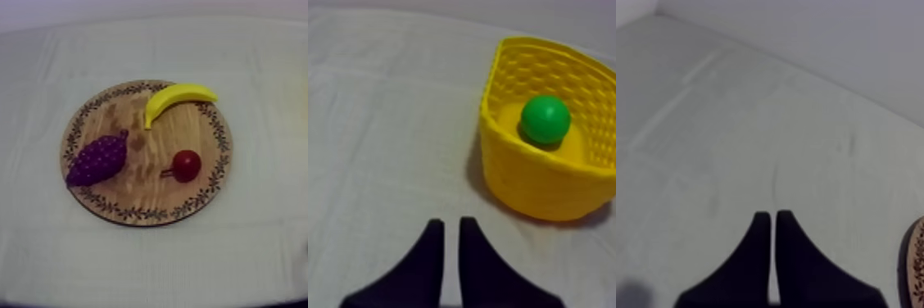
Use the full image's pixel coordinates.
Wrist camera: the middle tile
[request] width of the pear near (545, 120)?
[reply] 6.1cm
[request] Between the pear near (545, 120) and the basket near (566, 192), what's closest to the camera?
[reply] the basket
